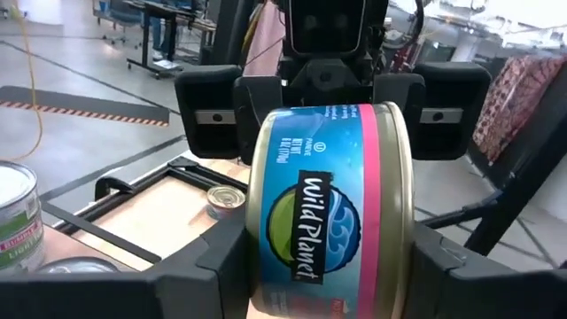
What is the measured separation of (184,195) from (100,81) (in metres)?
3.571

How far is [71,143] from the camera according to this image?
221.0 cm

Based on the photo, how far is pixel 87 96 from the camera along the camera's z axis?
3.011m

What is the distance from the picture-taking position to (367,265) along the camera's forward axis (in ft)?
0.241

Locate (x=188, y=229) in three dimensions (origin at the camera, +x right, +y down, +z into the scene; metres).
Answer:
(-0.203, 0.140, 0.593)

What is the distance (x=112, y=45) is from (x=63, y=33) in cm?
79.1

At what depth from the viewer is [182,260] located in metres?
0.062

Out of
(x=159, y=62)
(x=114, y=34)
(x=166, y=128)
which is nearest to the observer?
(x=166, y=128)

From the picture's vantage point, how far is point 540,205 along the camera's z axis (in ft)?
11.414

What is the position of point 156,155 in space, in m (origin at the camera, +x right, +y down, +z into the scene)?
(-1.081, -0.056, 2.385)

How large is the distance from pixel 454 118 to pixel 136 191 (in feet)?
2.125

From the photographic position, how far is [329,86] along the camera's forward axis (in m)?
0.180

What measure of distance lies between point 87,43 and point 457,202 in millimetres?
5886

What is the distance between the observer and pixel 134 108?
3.060m

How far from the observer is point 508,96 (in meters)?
4.032

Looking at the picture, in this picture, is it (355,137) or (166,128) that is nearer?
(355,137)

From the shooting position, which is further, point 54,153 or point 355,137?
point 54,153

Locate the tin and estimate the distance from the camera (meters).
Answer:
(332,213), 0.075 meters
